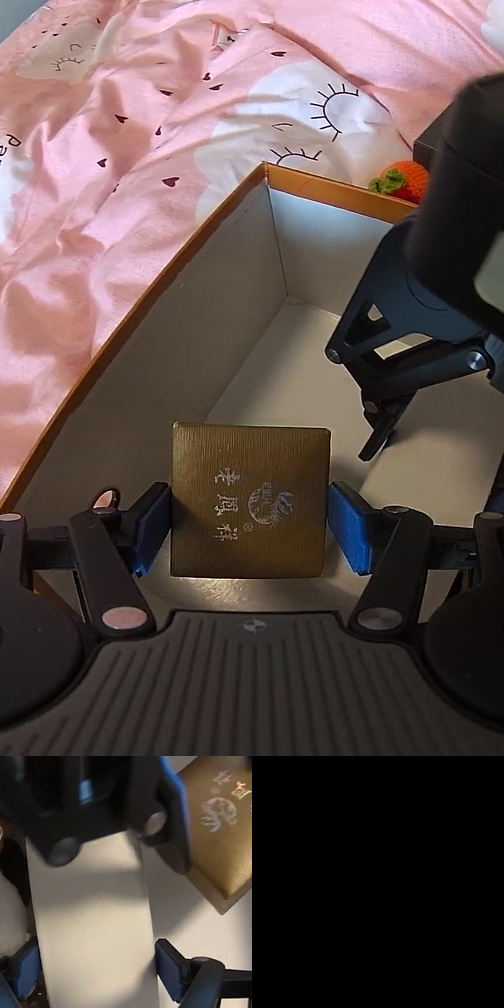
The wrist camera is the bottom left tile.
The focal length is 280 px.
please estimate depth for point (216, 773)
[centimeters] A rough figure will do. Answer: 12
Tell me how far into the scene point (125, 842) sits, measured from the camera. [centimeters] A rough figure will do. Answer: 13
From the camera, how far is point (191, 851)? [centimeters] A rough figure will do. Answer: 12
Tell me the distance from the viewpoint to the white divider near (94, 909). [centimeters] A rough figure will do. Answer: 13
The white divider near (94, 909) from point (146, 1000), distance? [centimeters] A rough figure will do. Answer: 5
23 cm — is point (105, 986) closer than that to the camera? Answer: yes
